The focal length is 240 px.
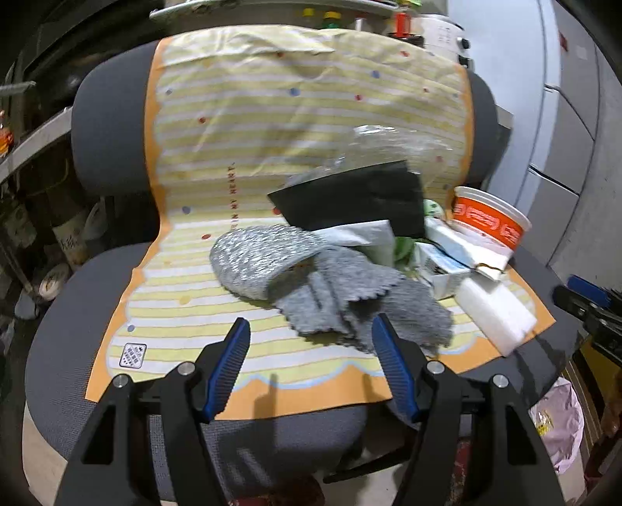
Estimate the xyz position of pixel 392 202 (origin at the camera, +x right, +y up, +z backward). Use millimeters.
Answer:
(80, 59, -219)

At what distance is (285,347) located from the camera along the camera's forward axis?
0.640 feet

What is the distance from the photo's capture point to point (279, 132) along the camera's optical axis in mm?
320

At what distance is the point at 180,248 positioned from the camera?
0.324 metres

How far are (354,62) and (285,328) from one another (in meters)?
0.387

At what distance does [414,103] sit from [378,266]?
31.5cm

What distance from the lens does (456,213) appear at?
31.4cm

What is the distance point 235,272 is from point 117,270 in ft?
0.703

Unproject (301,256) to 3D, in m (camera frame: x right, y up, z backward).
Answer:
(-0.008, 0.006, -0.219)

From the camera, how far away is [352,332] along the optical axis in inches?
7.20

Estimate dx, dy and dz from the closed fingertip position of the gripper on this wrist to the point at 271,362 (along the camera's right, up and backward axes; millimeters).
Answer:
(-32, -47, -54)

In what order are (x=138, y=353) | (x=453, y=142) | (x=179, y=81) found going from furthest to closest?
(x=453, y=142) → (x=179, y=81) → (x=138, y=353)

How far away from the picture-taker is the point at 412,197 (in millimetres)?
207

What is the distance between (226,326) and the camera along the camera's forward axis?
214mm

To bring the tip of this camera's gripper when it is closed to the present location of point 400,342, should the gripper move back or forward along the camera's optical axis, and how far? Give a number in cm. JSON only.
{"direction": "back", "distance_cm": 4.0}

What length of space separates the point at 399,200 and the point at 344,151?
0.230ft

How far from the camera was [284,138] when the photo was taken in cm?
32.6

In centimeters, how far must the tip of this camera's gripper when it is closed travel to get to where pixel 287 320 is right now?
9.1

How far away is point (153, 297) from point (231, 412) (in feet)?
0.561

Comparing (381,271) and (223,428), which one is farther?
(381,271)

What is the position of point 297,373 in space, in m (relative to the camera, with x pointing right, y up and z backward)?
(-0.010, -0.088, -0.176)

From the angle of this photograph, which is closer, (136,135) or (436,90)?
(136,135)

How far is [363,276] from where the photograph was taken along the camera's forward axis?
7.46 inches

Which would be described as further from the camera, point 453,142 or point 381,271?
point 453,142

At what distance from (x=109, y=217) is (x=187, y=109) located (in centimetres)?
24.5

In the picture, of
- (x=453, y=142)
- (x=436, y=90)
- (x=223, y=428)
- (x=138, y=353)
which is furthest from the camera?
(x=453, y=142)

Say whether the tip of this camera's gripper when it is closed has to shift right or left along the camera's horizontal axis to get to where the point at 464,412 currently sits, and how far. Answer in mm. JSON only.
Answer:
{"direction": "right", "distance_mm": 55}
